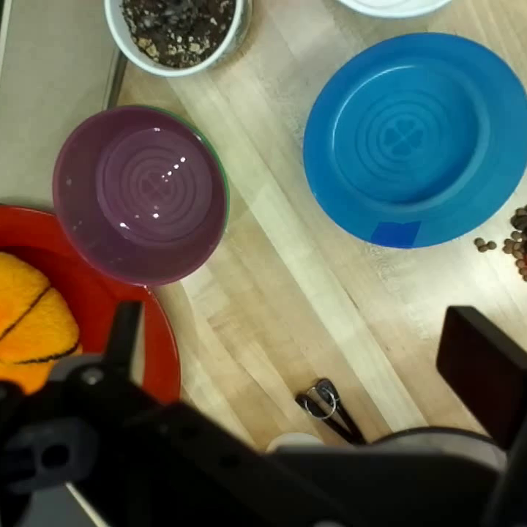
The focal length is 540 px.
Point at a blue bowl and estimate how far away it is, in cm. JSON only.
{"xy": [417, 147], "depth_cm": 34.2}
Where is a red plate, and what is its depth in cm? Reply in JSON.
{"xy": [20, 231], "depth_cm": 42.0}
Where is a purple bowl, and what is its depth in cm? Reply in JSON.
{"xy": [140, 184], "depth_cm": 39.2}
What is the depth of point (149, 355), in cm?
43.3
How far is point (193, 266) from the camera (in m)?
0.36
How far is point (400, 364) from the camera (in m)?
0.40
